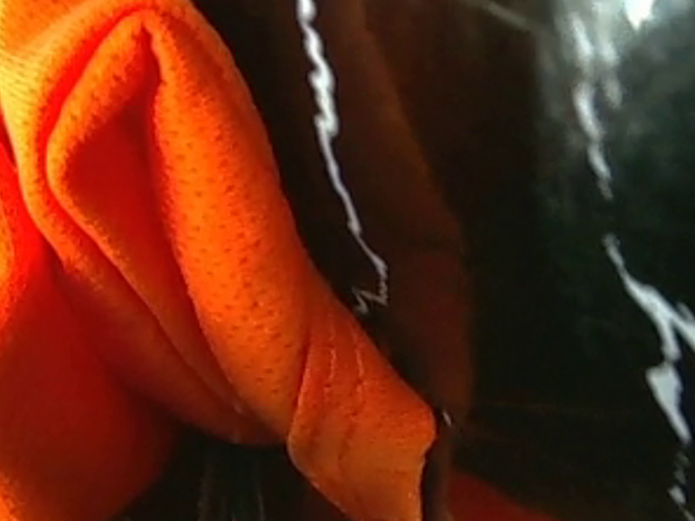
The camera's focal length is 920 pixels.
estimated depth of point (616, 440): 6.9 centimetres.
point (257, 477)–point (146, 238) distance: 3.4 centimetres.
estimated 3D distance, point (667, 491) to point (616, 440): 0.5 centimetres.
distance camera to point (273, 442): 10.7 centimetres.
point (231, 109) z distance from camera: 8.2 centimetres.
